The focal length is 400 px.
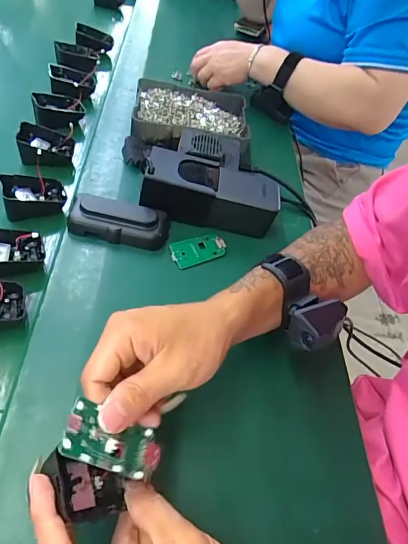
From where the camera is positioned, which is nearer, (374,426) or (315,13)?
(374,426)

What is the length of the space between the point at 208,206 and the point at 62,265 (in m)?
0.171

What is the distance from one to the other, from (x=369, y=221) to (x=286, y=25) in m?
0.485

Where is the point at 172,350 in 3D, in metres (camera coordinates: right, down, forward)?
(-0.021, 0.050, 0.258)

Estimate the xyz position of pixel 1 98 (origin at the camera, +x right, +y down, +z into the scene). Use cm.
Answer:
(-51.6, -44.2, 97.0)

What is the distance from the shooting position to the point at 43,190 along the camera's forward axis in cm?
44.0

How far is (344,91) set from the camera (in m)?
0.601

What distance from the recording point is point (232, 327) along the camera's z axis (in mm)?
292

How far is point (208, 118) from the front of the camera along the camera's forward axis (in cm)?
55.2

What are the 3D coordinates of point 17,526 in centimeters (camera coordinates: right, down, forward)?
(-12.3, 16.8, 25.8)

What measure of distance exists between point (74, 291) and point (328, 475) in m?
0.272

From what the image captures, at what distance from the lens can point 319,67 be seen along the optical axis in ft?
1.991

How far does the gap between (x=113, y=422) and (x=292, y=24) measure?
27.84 inches

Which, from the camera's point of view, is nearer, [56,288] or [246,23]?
[56,288]

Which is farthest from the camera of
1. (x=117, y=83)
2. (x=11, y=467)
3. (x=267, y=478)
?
(x=117, y=83)

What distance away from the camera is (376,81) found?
0.595 meters

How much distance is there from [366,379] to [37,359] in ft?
1.174

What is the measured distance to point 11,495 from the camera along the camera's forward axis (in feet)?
0.881

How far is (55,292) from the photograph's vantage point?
37.1 centimetres

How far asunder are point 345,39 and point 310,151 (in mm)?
189

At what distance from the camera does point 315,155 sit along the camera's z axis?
0.751 metres

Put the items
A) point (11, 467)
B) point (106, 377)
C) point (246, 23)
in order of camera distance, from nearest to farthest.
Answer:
point (106, 377)
point (11, 467)
point (246, 23)

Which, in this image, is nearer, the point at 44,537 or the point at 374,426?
the point at 44,537
